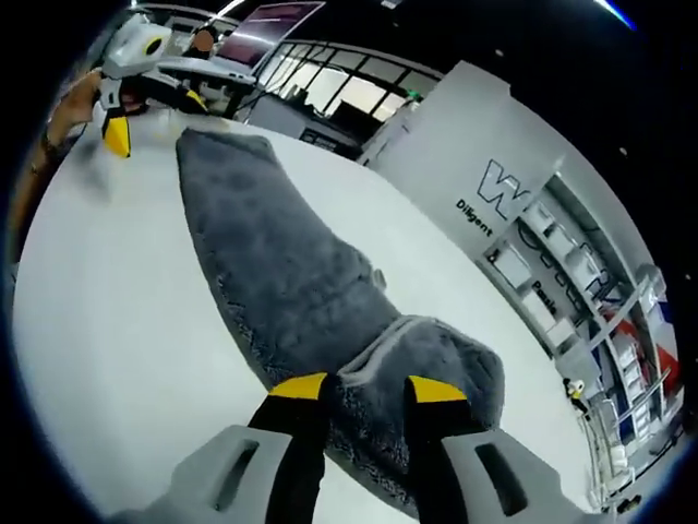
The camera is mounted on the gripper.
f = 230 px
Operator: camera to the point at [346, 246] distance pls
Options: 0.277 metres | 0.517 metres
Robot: 0.277 metres
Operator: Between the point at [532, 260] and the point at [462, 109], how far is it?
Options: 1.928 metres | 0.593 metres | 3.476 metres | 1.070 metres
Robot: 1.928 metres
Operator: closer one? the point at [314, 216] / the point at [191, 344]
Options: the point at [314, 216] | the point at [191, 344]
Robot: the point at [191, 344]
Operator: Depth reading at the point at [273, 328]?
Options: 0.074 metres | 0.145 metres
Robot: 0.145 metres
